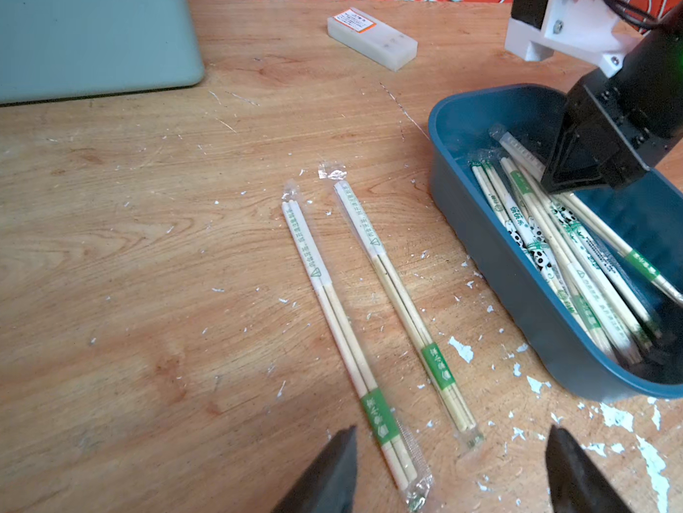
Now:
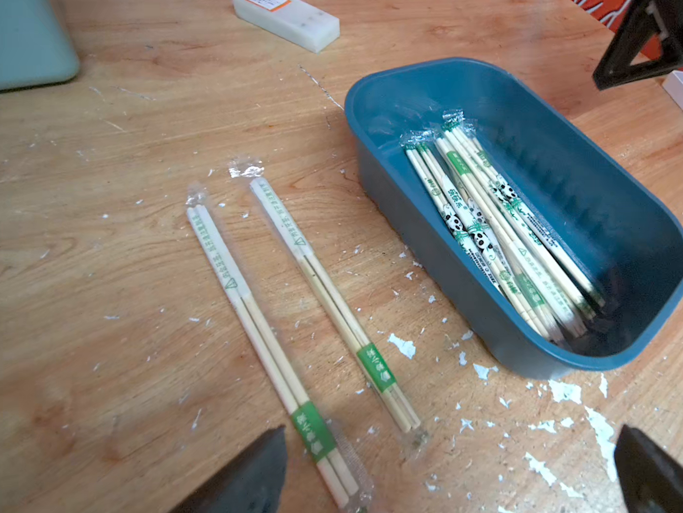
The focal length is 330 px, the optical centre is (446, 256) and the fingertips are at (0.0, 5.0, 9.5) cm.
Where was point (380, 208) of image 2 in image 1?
[447, 217]
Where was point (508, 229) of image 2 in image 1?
[566, 250]
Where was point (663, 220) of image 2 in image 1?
out of view
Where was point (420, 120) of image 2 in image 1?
[487, 139]
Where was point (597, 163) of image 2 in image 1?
[662, 193]
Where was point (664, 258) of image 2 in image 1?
out of view
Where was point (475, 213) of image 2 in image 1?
[535, 231]
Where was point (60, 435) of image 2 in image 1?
[175, 384]
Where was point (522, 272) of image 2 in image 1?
[579, 293]
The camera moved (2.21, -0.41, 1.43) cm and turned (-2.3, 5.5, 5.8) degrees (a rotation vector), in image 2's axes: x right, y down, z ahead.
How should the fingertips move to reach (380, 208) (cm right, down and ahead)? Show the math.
Match in image 1: (447, 217)
Lens distortion: small
Corrected for the turn = (447, 217) rotated by (2.3, -5.5, -5.8) degrees = (411, 205)
Parallax in x = 411 - 380 = 31 px
Pixels from centre = 411 - 446 = -35 px
Depth = (focal length · move right - pixels from centre · move ahead) / parallax = (330 · 2.21 - (-35) · 1.43) / 31 = (729.3 - (-50.05)) / 31 = 779.35 / 31 = 25.1 cm
Right of the camera ≈ -5.0 cm
Down from the camera ≈ -3.5 cm
Offset = (right, down, depth) - fingertips = (-5.0, -3.5, 25.1) - (0.0, 5.0, 9.5) = (-5.0, -8.5, 15.6) cm
Between the fingers? no
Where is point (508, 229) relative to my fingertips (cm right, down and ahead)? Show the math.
Match in image 1: (566, 250)
Lens distortion: small
Corrected for the turn = (566, 250) rotated by (2.3, -5.5, -5.8) degrees = (530, 227)
Parallax in x = 530 - 508 = 22 px
Pixels from centre = 530 - 446 = 84 px
Depth = (focal length · move right - pixels from centre · move ahead) / parallax = (330 · 2.21 - 84 · 1.43) / 22 = (729.3 - 120.12) / 22 = 609.18 / 22 = 27.7 cm
Right of the camera = (x - centre x) · depth / focal length = (508 - 446) · 27.7 / 330 = 5.2 cm
Down from the camera = (y - centre y) · depth / focal length = (229 - 256) · 27.7 / 330 = -2.3 cm
Offset = (right, down, depth) - fingertips = (5.2, -2.3, 27.7) - (0.0, 5.0, 9.5) = (5.2, -7.3, 18.2) cm
Between the fingers? no
